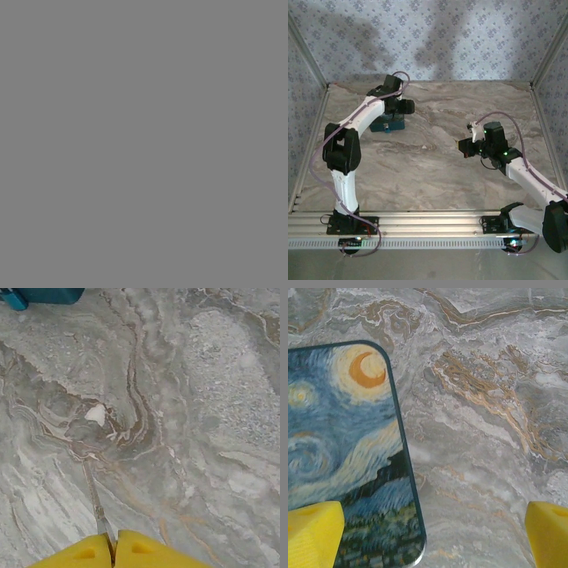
Q: Depth estimate for the key at 100,514, please.
A: approximately 24.8 cm
Q: In terms of depth, which comes first from the camera: the point at 172,516 or the tiny padlock at 9,295?
A: the point at 172,516
Q: Which is farther away in this picture, the point at 134,341 or the point at 275,564?
A: the point at 134,341
Q: How far is it from the tiny padlock at 9,295 over to the key at 100,514?
A: approximately 27.1 cm
Q: how far away is the point at 253,542 from the camera in this shot
A: approximately 21.2 cm
Q: How far off is the point at 219,466 from whoever took this picture?
A: approximately 23.7 cm
Q: Of the two, the point at 248,546 and the point at 13,425, which one is farther back?
A: the point at 13,425
